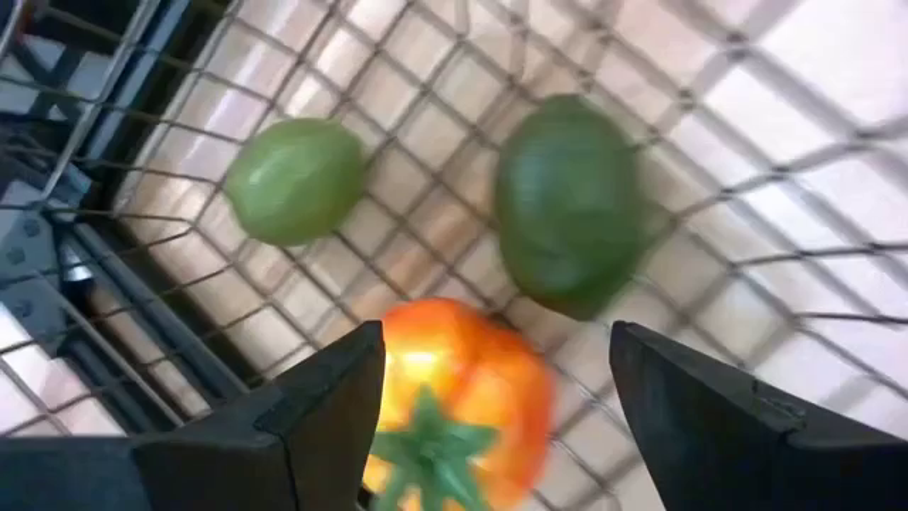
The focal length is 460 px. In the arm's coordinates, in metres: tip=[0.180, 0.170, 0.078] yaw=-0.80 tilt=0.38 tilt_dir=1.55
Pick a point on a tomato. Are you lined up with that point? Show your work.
Tomato: pixel (458, 356)
Where the gripper would land: (527, 305)
Error right in the image ≈ -0.020 m
Error up in the image ≈ -0.015 m
Image right, in the arm's axes = (cos(yaw), sin(yaw)) = (cos(-0.80), sin(-0.80)) = (0.697, -0.717)
Image up, in the arm's axes = (-sin(yaw), cos(yaw)) = (0.717, 0.697)
Move = error right · image right + error up · image up = -0.020 · (0.697, -0.717) + (-0.015) · (0.717, 0.697) = (-0.025, 0.004) m
New position = tip + move = (0.180, 0.170) + (-0.025, 0.004) = (0.155, 0.174) m
Length of the move = √((-0.025)² + 0.004²) = 0.025 m
Lined up (within 0.02 m)? 0.025 ≥ 0.02, so no
